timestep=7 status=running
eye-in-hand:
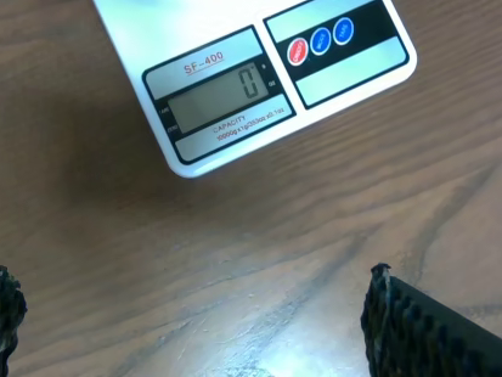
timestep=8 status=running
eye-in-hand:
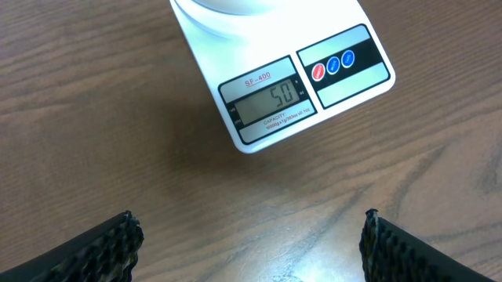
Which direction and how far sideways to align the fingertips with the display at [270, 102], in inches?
right 0.6
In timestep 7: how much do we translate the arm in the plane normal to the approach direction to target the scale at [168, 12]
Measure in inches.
left 0.6, up 1.9
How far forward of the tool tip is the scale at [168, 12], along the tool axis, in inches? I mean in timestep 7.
6.2
